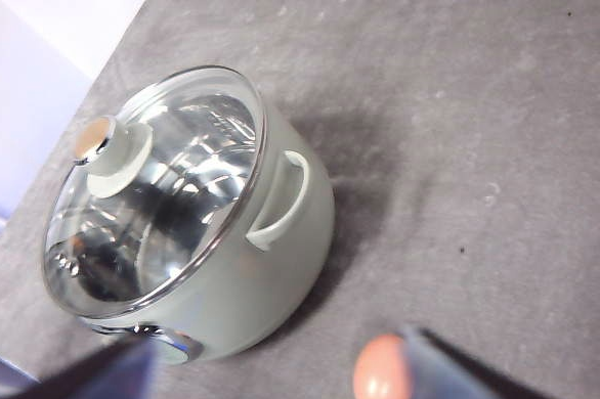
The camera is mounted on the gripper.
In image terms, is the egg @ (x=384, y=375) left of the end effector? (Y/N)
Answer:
N
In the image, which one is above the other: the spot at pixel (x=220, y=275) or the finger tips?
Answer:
the spot at pixel (x=220, y=275)
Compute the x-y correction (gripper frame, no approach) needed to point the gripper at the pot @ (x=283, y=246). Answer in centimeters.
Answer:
0.3 cm right, 5.3 cm down
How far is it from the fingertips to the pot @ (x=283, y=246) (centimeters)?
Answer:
21.1 cm
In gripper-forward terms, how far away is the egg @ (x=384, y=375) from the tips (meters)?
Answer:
0.144 m
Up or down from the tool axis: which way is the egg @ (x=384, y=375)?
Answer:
down
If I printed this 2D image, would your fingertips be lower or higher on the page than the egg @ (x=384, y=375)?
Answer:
higher
